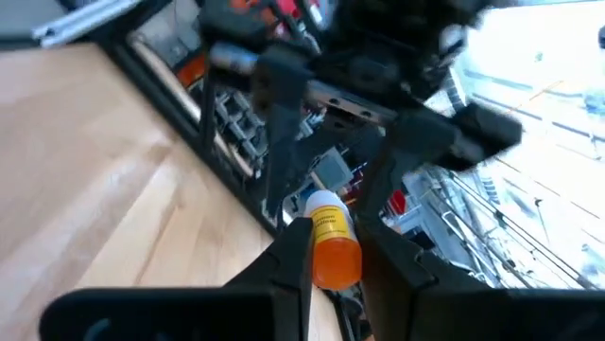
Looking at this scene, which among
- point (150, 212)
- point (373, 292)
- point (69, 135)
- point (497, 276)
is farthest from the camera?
point (497, 276)

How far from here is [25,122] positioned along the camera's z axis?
0.274 metres

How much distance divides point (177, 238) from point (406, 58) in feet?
1.076

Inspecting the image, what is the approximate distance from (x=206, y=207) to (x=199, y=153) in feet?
0.384

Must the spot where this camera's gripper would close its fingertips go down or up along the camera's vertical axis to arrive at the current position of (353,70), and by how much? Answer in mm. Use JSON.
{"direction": "up", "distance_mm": 73}

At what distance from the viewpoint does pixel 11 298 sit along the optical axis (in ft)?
0.638

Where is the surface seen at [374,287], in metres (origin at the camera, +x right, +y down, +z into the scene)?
(0.019, 0.031, 0.082)

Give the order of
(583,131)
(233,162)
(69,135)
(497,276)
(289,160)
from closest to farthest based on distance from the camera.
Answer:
(289,160)
(69,135)
(233,162)
(583,131)
(497,276)

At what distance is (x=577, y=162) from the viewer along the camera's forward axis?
125.67 inches

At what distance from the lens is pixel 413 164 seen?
0.521 feet

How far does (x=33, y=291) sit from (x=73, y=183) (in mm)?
107

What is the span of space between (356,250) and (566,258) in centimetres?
515.9

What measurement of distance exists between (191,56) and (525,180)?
14.142 feet

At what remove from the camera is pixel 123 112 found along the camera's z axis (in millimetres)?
416

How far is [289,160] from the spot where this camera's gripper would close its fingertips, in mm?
52

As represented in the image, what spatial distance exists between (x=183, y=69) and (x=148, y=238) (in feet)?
7.178

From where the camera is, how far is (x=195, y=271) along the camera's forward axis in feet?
1.204

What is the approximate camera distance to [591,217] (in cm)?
330.5

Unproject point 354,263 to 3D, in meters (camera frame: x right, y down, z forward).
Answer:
(0.015, 0.028, 0.092)

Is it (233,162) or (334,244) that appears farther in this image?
(233,162)

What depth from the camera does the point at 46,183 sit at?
259mm

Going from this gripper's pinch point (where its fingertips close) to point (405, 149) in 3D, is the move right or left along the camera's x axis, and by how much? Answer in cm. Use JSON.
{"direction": "right", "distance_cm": 4.1}

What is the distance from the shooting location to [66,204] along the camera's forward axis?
264 millimetres

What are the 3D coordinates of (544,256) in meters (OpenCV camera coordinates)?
(3.242, 1.127, 4.084)

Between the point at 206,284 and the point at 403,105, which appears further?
the point at 206,284

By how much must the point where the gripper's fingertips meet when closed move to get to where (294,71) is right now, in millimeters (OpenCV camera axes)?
(-15, -68, 41)
